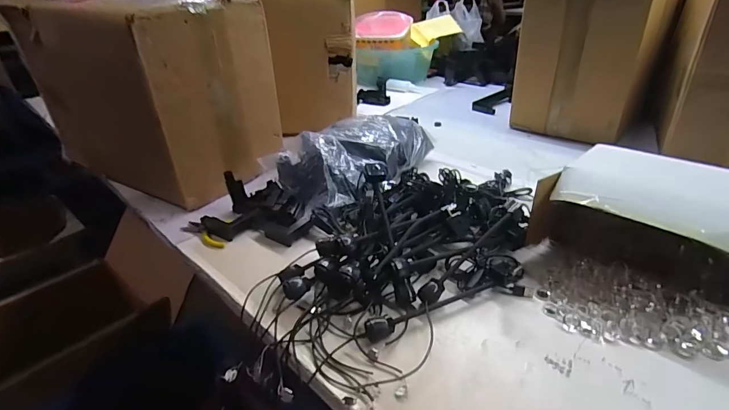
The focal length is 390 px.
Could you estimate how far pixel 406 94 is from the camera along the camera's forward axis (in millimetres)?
1416

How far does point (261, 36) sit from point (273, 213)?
0.371m

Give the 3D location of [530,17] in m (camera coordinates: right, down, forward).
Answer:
(0.390, -0.438, 0.920)

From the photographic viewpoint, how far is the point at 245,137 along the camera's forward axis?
2.769 ft

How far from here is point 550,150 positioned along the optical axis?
908 mm

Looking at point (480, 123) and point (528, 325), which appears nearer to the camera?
point (528, 325)

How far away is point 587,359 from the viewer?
1.392ft

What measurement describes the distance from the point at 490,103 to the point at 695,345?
949 mm

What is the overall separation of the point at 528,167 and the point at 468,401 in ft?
1.950

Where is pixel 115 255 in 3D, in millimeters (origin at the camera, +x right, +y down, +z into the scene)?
(-695, 145, 1137)

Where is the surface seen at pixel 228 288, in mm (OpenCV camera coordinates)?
(-197, 123, 580)

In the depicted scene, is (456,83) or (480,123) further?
(456,83)

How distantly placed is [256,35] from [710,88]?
2.851 ft

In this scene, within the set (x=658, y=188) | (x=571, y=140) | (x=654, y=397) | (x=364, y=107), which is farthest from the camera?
(x=364, y=107)

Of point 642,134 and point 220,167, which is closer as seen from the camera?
point 220,167

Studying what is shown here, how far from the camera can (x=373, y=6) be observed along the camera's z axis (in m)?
1.747

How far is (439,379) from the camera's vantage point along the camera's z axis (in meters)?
0.419

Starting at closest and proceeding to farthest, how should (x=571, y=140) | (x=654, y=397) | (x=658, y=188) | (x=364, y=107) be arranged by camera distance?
(x=654, y=397), (x=658, y=188), (x=571, y=140), (x=364, y=107)

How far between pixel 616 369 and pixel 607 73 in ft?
2.261

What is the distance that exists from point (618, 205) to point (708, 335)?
0.198 metres

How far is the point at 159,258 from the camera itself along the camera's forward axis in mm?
1157

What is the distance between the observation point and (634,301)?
0.473 metres

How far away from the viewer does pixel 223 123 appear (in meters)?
0.798
